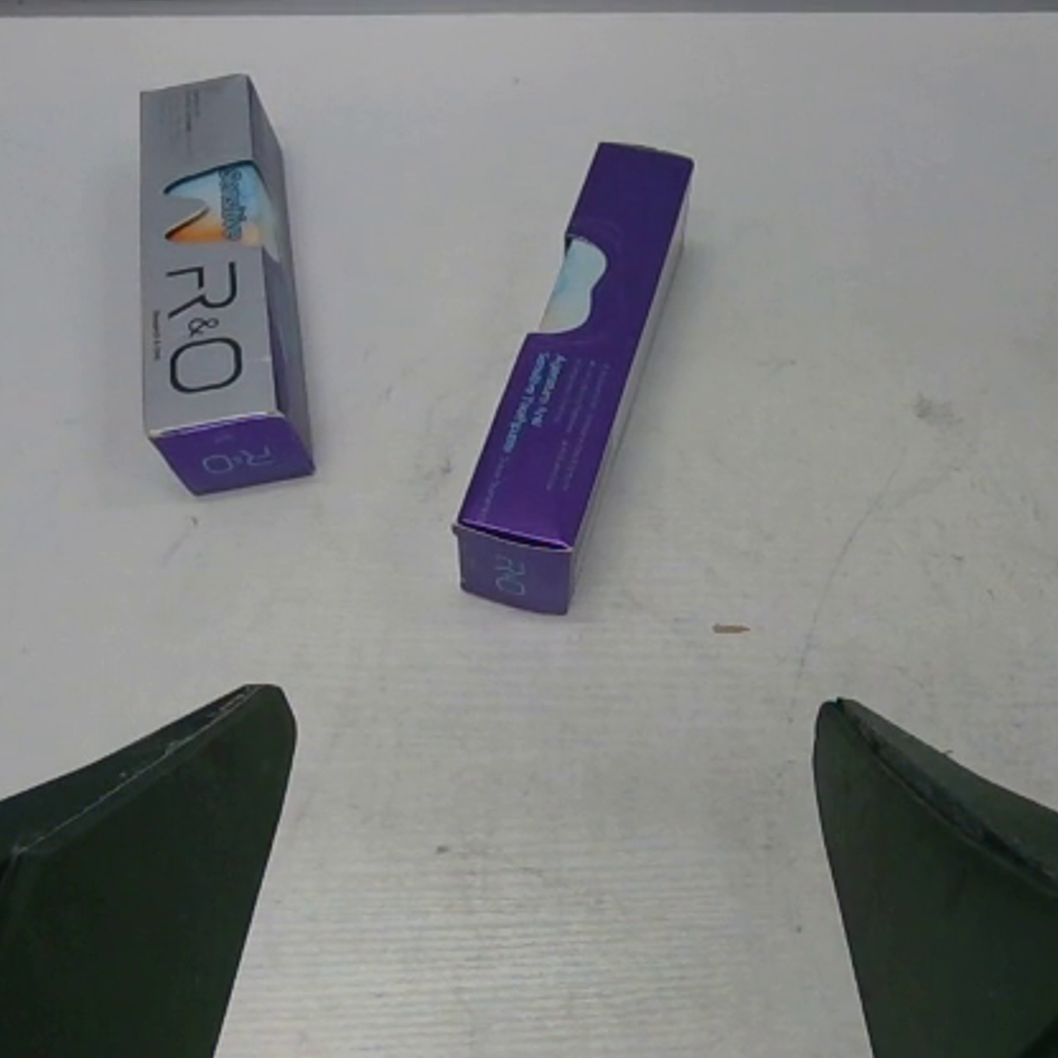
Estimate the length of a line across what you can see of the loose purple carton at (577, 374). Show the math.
Real size ≈ 4.2 cm
Endpoints: (517, 355), (631, 391)
Size in the image = √((631 − 517)² + (391 − 355)²) = 120 px
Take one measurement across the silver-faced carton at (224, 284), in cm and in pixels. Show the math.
Real size ≈ 5.9 cm
Endpoints: (142, 293), (294, 277)
Size in the image = √((294 − 142)² + (293 − 277)²) = 153 px
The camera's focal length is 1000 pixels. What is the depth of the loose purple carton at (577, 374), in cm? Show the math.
Depth = focal length × real size / size in the image = 1000 × 4.2 / 120 = 35.0 cm
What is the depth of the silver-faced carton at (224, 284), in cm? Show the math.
Depth = focal length × real size / size in the image = 1000 × 5.9 / 153 = 38.6 cm
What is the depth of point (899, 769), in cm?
11.2
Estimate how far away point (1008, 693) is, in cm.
34.1
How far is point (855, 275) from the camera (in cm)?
42.9
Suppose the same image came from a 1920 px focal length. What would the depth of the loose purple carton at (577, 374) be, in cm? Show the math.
Depth = focal length × real size / size in the image = 1920 × 4.2 / 120 = 67.2 cm
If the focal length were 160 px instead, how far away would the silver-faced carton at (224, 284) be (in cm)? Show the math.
Depth = focal length × real size / size in the image = 160 × 5.9 / 153 = 6.2 cm
